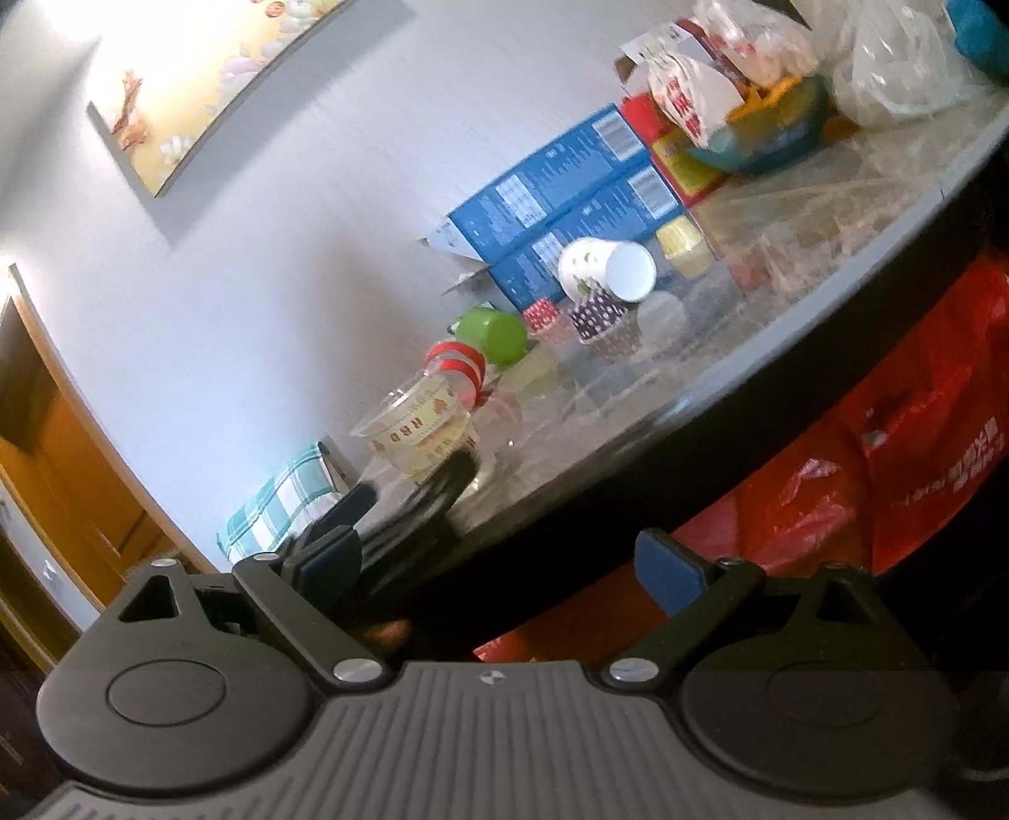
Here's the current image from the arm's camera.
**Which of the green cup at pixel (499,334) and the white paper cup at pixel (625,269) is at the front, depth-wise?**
The white paper cup

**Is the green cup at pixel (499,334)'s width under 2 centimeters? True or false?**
False

